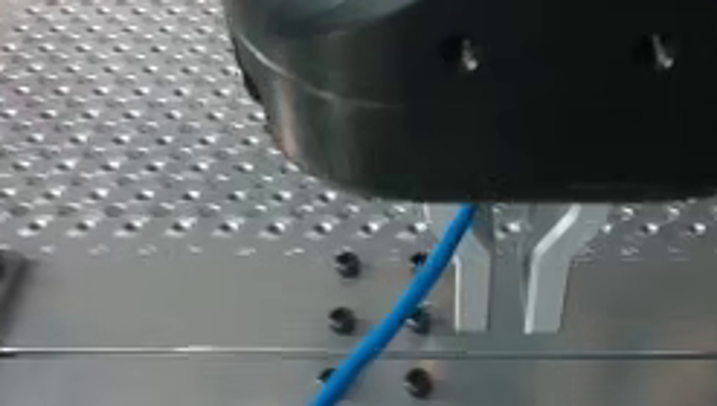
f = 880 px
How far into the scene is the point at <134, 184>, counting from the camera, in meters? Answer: 0.408
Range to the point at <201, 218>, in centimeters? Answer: 38.7
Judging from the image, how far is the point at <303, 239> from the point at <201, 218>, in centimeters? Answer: 4.6
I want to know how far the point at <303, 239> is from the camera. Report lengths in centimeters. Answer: 37.5
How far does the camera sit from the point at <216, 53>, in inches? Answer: 19.2
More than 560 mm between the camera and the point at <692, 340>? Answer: no
